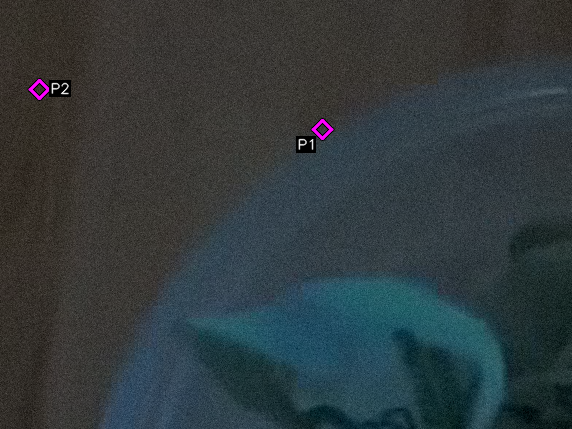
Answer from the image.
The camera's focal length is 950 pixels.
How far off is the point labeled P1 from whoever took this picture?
Approximately 7.9 in.
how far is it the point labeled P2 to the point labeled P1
Approximately 2.4 in.
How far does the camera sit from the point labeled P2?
Approximately 8.5 in.
